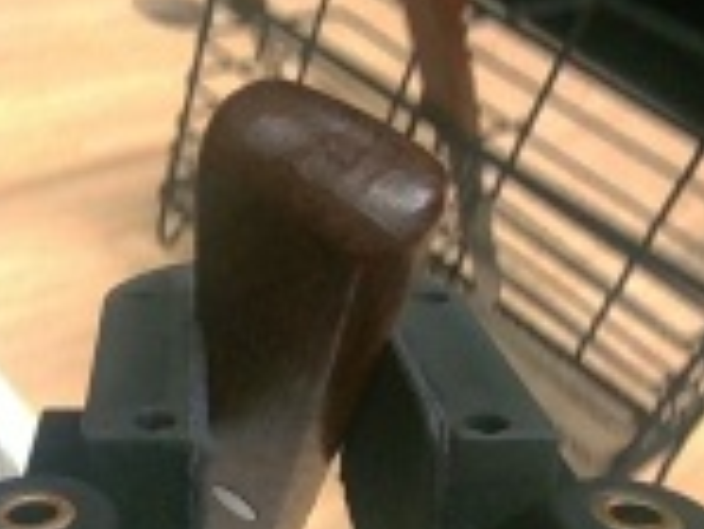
(1) how much deeper in the frame is the point at (574, 394) than the point at (437, 7)
Solution: Roughly 15.7 cm.
(2) What depth does the camera see the point at (144, 233) at?
Solution: Roughly 42.9 cm.
(3) The point at (437, 7) and the point at (49, 153): distance?
Solution: Roughly 24.3 cm.
